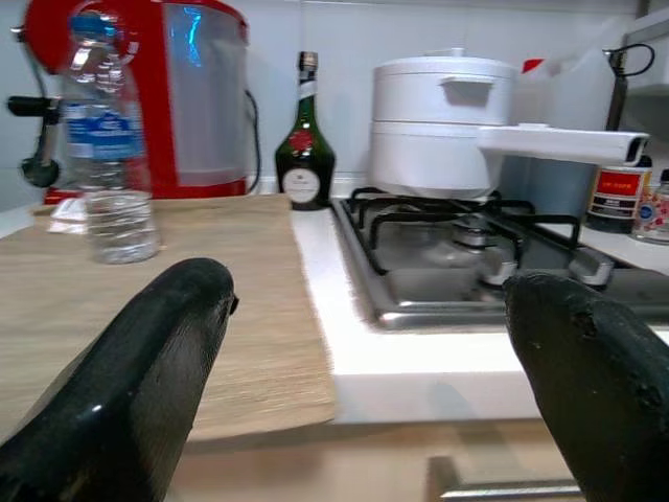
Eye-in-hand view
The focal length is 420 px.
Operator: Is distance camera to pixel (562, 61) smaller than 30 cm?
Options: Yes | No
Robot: No
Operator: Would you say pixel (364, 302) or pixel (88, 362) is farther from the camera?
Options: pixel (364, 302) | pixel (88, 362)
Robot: pixel (364, 302)
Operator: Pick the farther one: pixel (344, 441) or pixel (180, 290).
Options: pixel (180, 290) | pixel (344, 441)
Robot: pixel (344, 441)
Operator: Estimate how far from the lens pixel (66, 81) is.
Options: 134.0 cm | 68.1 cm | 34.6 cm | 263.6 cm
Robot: 34.6 cm
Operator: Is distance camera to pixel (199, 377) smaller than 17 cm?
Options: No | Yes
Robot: Yes
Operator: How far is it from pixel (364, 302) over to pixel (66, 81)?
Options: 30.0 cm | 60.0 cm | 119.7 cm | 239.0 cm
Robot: 30.0 cm
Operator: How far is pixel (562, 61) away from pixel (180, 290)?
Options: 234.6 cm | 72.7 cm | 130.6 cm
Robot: 72.7 cm
